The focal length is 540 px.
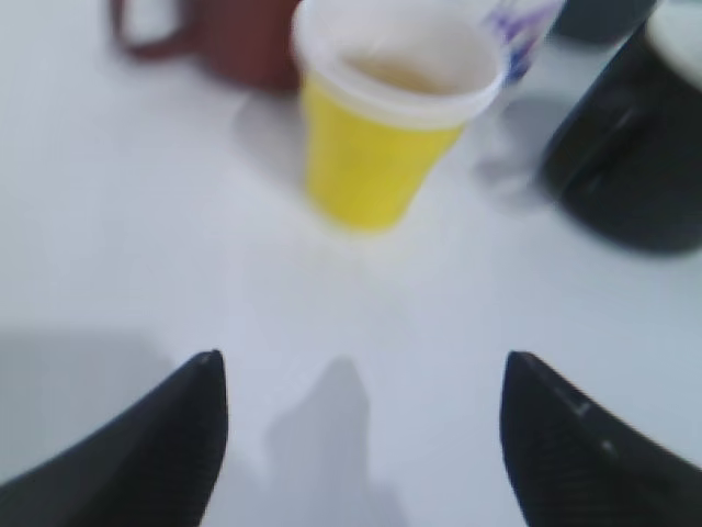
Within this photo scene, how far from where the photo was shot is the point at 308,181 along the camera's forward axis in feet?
0.757

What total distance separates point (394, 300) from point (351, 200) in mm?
43

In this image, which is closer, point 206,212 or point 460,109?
point 460,109

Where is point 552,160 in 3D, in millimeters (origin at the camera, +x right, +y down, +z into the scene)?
(85, -36, 229)

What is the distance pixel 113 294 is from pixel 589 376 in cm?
18.0

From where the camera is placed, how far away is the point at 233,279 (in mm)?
205

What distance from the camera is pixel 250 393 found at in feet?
0.594

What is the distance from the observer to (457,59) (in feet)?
0.630

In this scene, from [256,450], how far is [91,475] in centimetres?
10.7

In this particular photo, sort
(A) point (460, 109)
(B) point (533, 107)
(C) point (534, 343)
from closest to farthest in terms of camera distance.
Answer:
(A) point (460, 109) < (C) point (534, 343) < (B) point (533, 107)

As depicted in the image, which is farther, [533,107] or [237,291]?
[533,107]

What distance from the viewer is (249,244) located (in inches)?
8.50

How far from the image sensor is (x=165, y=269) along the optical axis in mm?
202

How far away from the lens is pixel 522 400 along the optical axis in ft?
0.341

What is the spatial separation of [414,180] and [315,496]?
0.374 feet

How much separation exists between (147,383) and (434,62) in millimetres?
148

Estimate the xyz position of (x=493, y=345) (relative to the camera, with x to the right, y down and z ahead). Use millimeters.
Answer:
(55, 39, 210)

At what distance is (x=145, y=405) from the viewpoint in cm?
8.9

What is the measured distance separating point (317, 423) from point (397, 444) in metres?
0.028

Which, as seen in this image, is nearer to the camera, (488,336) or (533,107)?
(488,336)

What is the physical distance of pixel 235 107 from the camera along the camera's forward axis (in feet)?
0.856

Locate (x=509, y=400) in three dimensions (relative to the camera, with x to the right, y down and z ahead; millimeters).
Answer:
(32, 31, 110)

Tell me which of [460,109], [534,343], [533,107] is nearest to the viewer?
[460,109]
